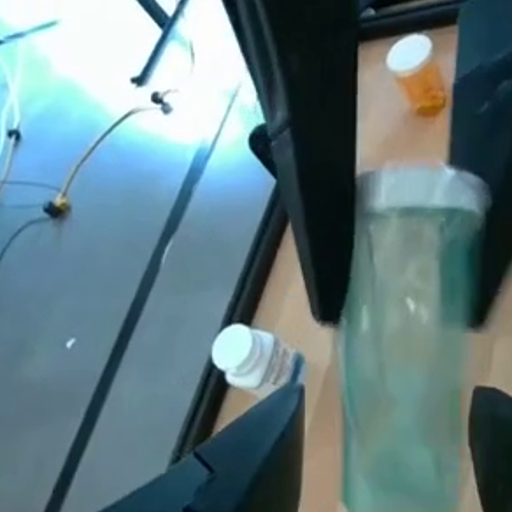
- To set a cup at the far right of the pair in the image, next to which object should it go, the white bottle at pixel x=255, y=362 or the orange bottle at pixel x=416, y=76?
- the orange bottle
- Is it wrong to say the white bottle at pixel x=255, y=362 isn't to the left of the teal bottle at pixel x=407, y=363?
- yes
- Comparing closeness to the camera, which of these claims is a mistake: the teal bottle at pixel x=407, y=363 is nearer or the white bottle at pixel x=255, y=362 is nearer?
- the white bottle is nearer
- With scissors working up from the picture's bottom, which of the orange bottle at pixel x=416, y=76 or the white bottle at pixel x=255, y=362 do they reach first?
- the white bottle
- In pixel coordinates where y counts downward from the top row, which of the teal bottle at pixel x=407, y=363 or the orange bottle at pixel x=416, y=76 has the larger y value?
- the teal bottle
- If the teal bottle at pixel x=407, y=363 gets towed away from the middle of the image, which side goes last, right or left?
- left
